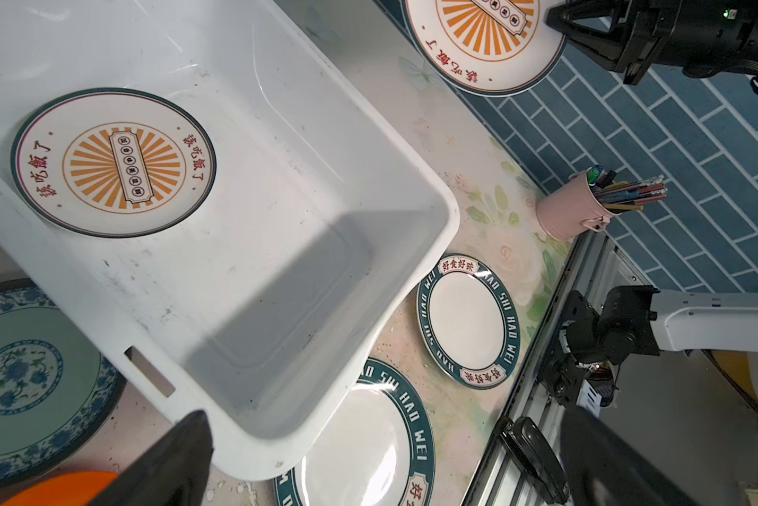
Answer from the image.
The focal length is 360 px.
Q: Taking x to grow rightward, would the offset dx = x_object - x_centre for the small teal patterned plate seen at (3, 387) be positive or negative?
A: Negative
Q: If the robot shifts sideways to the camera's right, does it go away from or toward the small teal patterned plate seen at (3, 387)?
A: Away from
